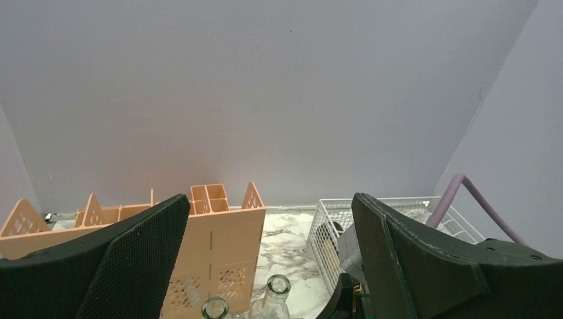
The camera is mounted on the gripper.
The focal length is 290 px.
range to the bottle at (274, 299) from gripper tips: 24.4cm
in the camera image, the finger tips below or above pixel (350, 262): above
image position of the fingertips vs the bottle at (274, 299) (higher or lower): higher
